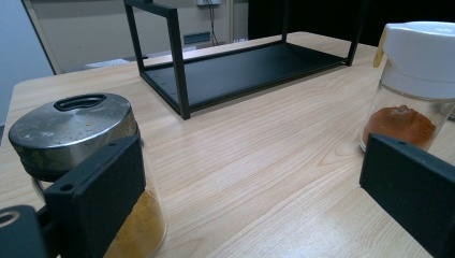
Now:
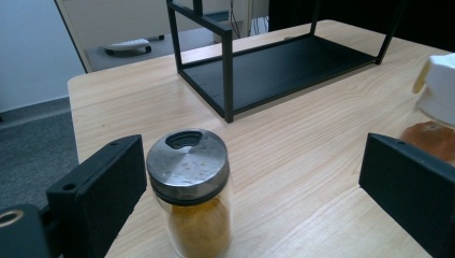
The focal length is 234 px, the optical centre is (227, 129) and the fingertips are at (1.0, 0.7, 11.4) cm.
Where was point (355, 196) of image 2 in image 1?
[320, 189]
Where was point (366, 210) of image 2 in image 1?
[332, 203]
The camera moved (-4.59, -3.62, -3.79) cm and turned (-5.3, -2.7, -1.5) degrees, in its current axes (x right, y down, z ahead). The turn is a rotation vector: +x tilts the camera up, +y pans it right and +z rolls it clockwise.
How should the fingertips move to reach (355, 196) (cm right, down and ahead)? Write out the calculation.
In image 1: (320, 189)
Lens distortion: small
With the camera's turn undone = (320, 189) rotated by (5.3, 2.7, 1.5) degrees = (330, 170)
Shift in y = 170 − 196 = -26 px
Pixels from centre = 170 − 129 = 41 px
Depth = (focal length × move down − pixels from centre × move ahead) ÷ shift = (234 × (-3.62) − 41 × (-3.79)) ÷ (-26) = (-847.08 − (-155.39)) ÷ (-26) = -691.69 ÷ (-26) = 26.6 cm
Right of the camera ≈ 14.7 cm
Down from the camera ≈ 7.6 cm
Offset = (right, down, depth) − fingertips = (14.7, 7.6, 26.6) − (1.0, 0.7, 11.4) = (13.7, 6.9, 15.2) cm
Between the fingers? no
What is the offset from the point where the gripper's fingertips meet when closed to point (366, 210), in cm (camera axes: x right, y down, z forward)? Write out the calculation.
In image 1: (332, 203)
Lens distortion: small
With the camera's turn undone = (332, 203) rotated by (5.3, 2.7, 1.5) degrees = (341, 184)
Shift in y = 184 − 210 = -26 px
Pixels from centre = 184 − 129 = 55 px
Depth = (focal length × move down − pixels from centre × move ahead) ÷ shift = (234 × (-3.62) − 55 × (-3.79)) ÷ (-26) = (-847.08 − (-208.45)) ÷ (-26) = -638.63 ÷ (-26) = 24.6 cm
Right of the camera ≈ 14.8 cm
Down from the camera ≈ 8.6 cm
Offset = (right, down, depth) − fingertips = (14.8, 8.6, 24.6) − (1.0, 0.7, 11.4) = (13.8, 7.9, 13.2) cm
Between the fingers? no
